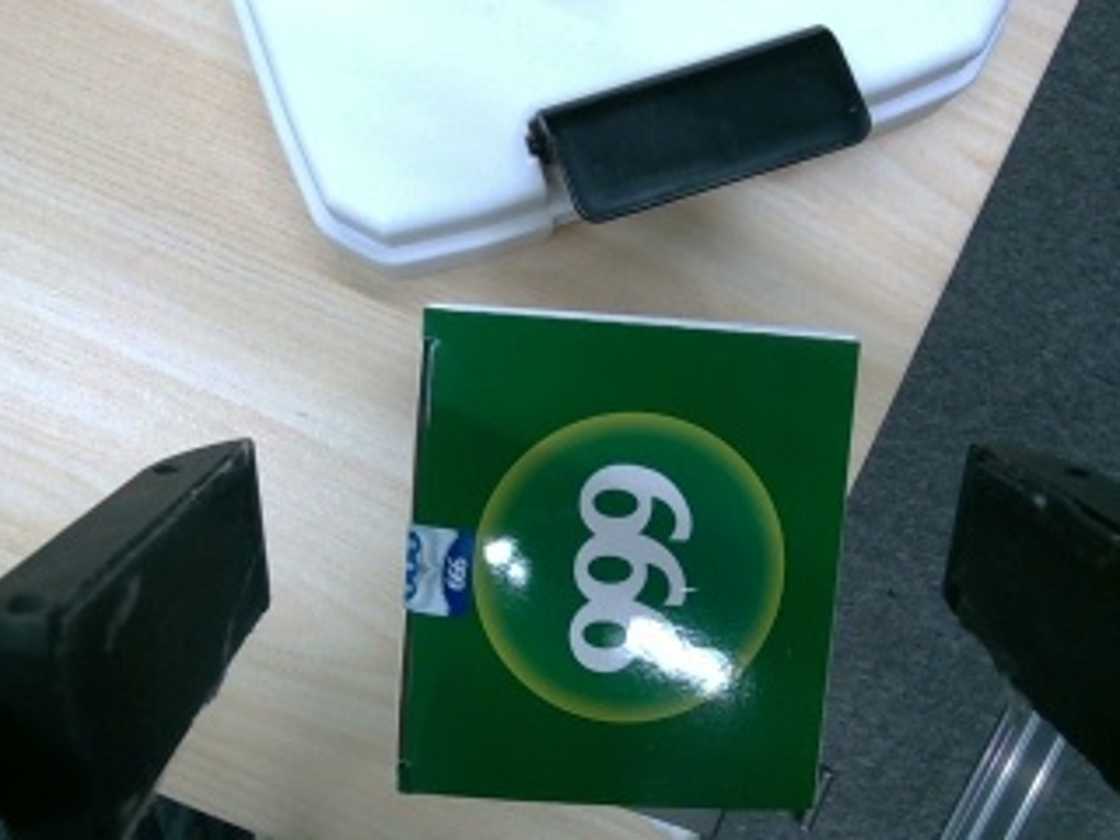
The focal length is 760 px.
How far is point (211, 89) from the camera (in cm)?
19.7
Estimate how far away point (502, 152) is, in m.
0.173
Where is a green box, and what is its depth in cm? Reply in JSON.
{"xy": [635, 442], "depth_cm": 12.9}
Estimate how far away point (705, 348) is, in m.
0.128
